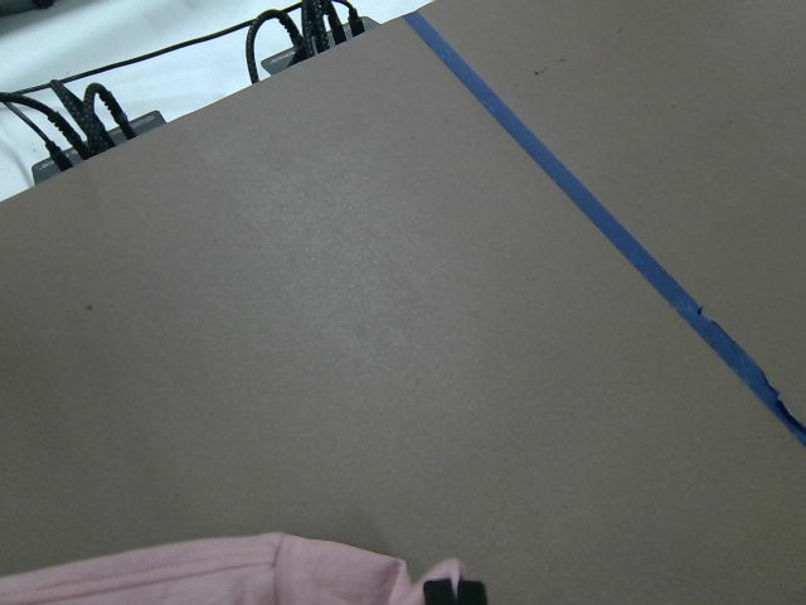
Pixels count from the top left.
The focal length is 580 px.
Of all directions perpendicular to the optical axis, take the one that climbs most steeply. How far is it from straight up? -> 63 degrees
